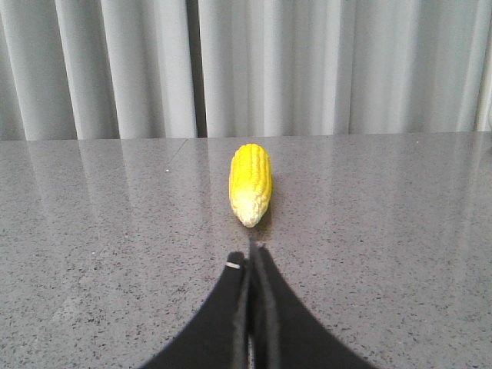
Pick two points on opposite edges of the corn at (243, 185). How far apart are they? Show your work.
Actual size ≈ 4.8 cm
Opposite edges: (228, 185), (273, 185)
Size in pixels = 273 - 228 = 45 px
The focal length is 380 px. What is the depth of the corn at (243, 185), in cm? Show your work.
Depth = focal length · actual size / size in pixels = 380 · 4.8 / 45 = 40.5 cm
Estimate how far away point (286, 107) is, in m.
0.726
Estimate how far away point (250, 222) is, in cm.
34.2
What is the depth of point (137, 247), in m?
0.349
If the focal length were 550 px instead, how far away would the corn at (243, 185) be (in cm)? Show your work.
Depth = focal length · actual size / size in pixels = 550 · 4.8 / 45 = 58.7 cm
